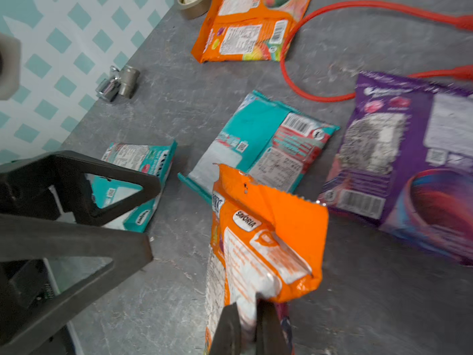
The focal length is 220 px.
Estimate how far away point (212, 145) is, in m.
0.300
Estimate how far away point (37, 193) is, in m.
0.150
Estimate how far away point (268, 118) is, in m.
0.279
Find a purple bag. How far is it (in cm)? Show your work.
Position in the image: (413, 177)
Edge pixels: (402, 238), (436, 84)
Size in the image = √((436 - 402)² + (238 - 84)²) = 158 px
Actual size ≈ 14.7 cm
Depth = focal length · actual size / size in the image = 220 · 14.7 / 158 = 20.5 cm
